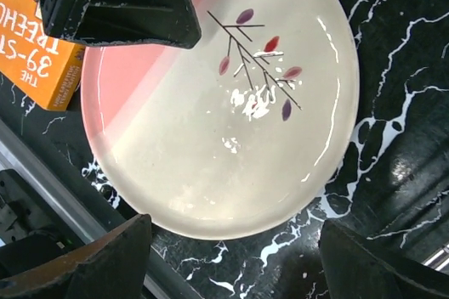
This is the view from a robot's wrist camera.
In the gripper's forward direction, the gap from the tips to the plate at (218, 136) measures 9.9 centimetres.
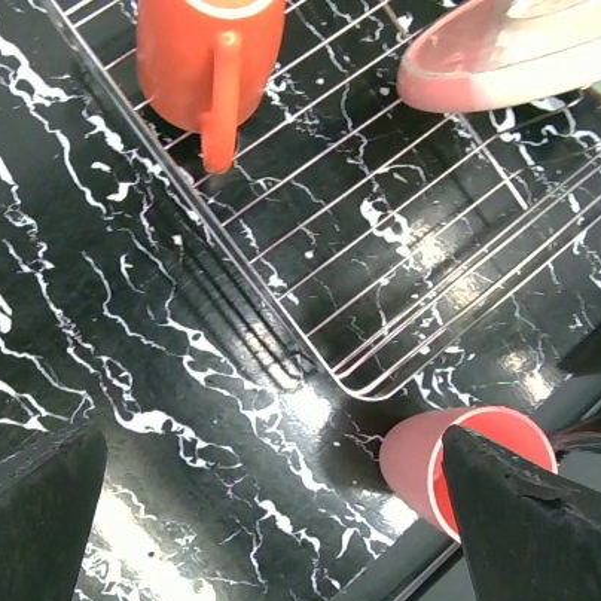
In the gripper's forward direction, the gap from the tips to the rack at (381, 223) measures 26.4 centimetres.
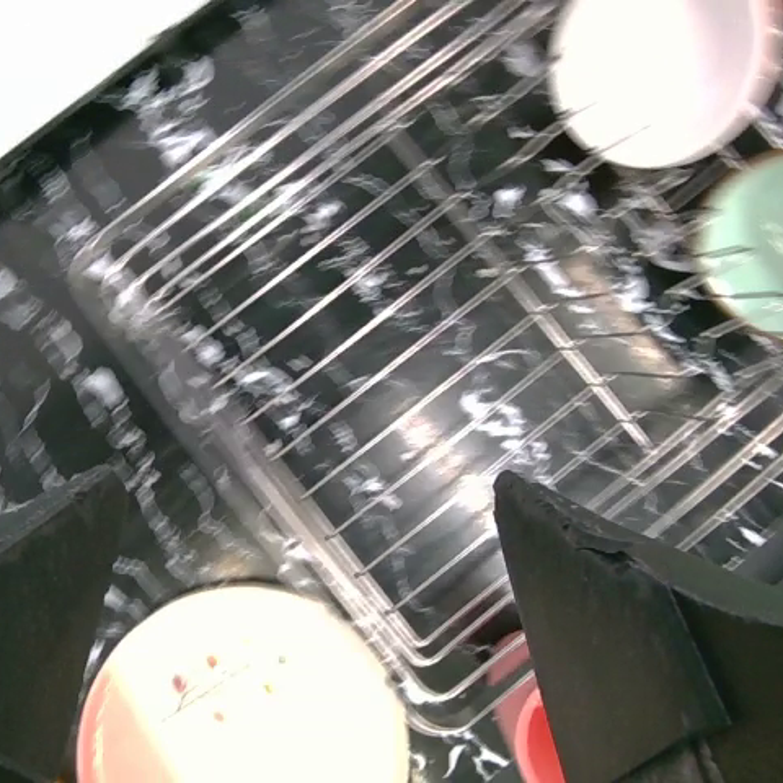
In the gripper's forward direction, the gap from the tips to the mint-green bowl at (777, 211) measures 27.0 centimetres.
